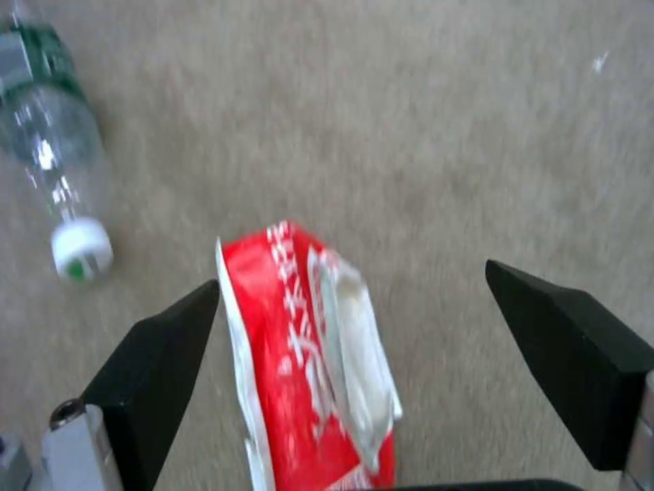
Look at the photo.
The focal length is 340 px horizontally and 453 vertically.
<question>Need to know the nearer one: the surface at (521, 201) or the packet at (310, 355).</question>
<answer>the packet at (310, 355)</answer>
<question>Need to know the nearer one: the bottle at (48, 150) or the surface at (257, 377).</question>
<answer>the surface at (257, 377)</answer>
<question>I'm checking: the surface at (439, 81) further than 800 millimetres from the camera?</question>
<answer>no</answer>
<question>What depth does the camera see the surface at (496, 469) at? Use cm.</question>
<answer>approx. 20.5 centimetres</answer>
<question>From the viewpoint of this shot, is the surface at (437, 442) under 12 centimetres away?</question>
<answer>no</answer>
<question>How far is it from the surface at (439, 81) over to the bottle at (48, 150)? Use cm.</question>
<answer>approx. 33.2 centimetres</answer>
